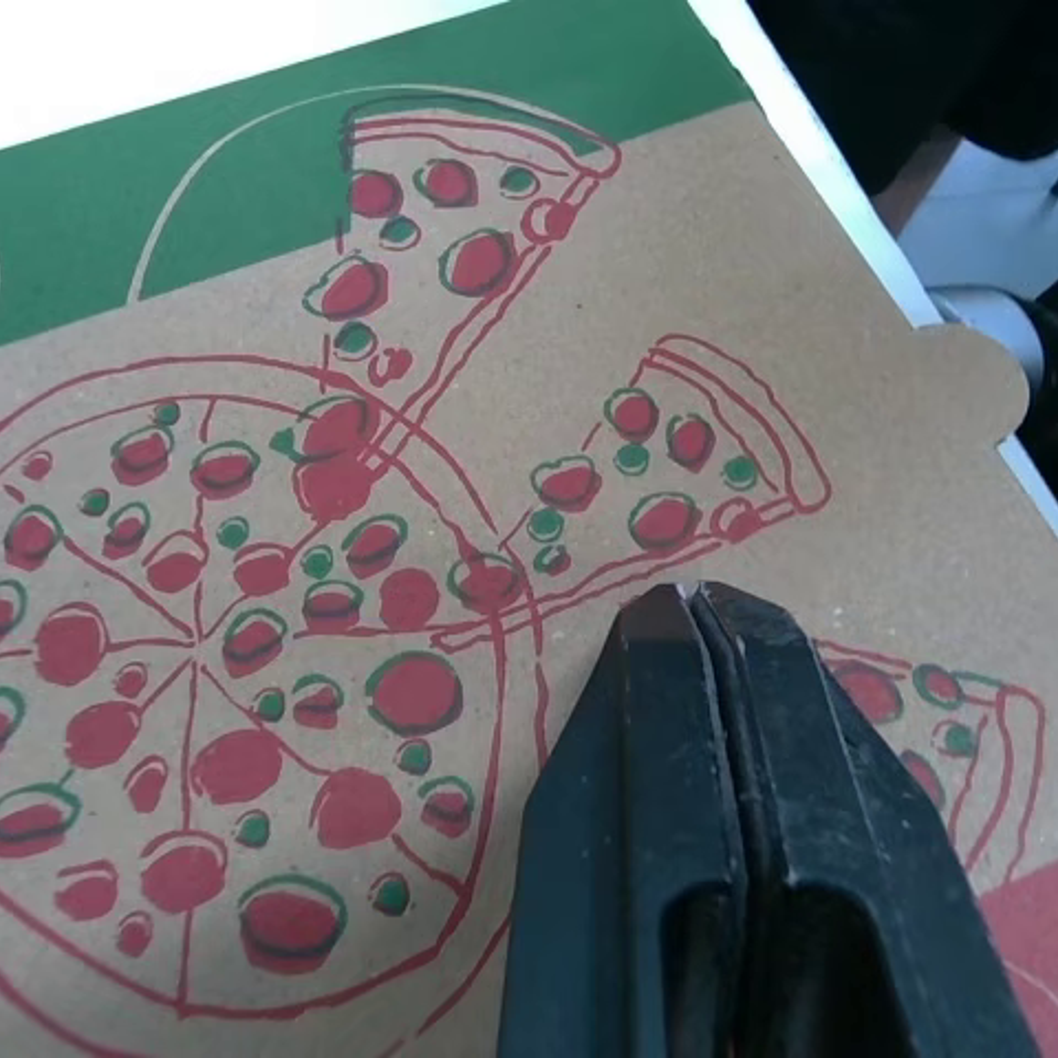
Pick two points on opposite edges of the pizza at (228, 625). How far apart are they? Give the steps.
True size ≈ 8.4 cm
Endpoints: (214, 357), (250, 1015)
Apparent size = √((250 - 214)² + (1015 - 357)²) = 659 px
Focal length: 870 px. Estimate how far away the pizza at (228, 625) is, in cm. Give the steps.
Distance from the camera = focal length · true size / apparent size = 870 · 8.4 / 659 = 11.1 cm
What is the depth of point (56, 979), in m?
0.090
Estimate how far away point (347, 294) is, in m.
0.125
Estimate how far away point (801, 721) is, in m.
0.068
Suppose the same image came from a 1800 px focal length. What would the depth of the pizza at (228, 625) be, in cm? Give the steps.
Distance from the camera = focal length · true size / apparent size = 1800 · 8.4 / 659 = 22.9 cm
